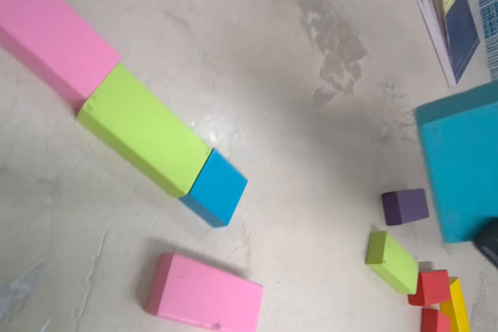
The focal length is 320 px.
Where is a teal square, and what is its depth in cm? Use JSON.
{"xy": [220, 183], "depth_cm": 16.8}
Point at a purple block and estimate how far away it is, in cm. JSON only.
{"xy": [405, 207], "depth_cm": 29.1}
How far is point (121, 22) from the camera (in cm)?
16.0
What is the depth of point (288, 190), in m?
0.217
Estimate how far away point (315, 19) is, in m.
0.265
